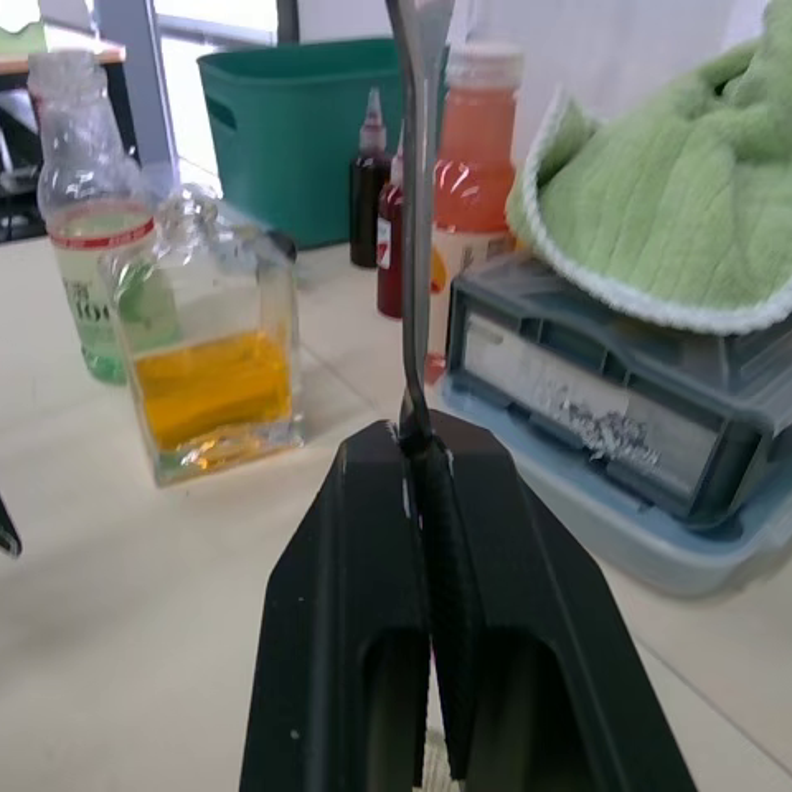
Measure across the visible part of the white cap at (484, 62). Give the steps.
Real size: about 2.3 cm
Endpoints: (484, 42), (484, 88)
Size in the image = 88 - 42 = 46 px
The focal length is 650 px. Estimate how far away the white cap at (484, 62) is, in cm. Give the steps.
Distance = focal length * real size / size in the image = 650 * 2.3 / 46 = 32.5 cm
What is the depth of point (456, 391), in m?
0.361
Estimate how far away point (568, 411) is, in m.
0.312
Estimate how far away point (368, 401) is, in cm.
41.2
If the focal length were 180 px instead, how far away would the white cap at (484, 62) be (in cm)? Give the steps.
Distance = focal length * real size / size in the image = 180 * 2.3 / 46 = 9.0 cm
